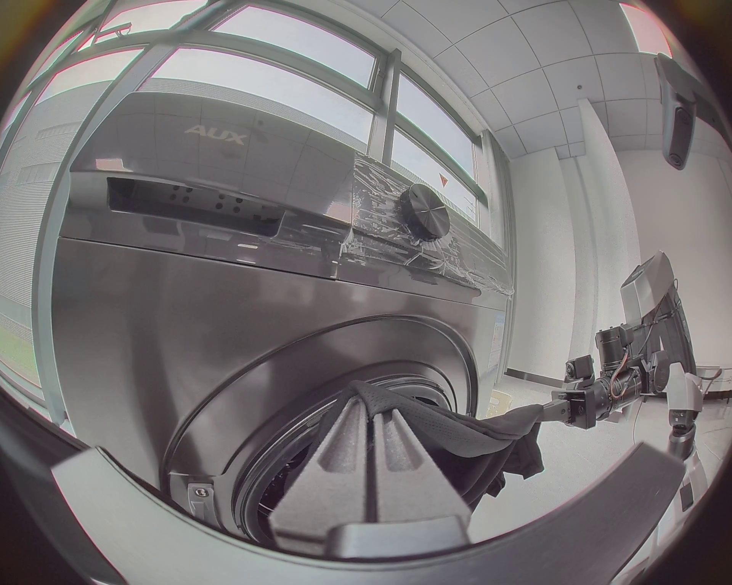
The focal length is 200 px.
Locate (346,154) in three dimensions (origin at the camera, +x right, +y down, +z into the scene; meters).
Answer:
(-0.015, -0.115, 0.144)

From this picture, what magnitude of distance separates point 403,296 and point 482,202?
225.9cm

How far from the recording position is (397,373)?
197 millimetres

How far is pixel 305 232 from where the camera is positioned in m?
0.12

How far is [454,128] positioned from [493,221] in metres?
1.12

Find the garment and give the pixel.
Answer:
(426, 434)

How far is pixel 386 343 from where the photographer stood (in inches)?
7.37

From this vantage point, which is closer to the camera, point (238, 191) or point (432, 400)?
point (238, 191)

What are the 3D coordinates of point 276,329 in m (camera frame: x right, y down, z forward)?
(-0.057, 0.024, 0.119)

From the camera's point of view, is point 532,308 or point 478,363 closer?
point 478,363

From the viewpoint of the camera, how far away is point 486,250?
0.28 m

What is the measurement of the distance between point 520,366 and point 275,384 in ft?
8.30

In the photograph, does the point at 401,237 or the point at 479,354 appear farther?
the point at 479,354

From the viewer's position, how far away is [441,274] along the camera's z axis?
20.7cm

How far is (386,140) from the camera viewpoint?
100.2cm

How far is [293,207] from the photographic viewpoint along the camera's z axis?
11.3 centimetres

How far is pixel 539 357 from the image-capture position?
5.250 feet

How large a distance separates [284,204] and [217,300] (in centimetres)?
7.0
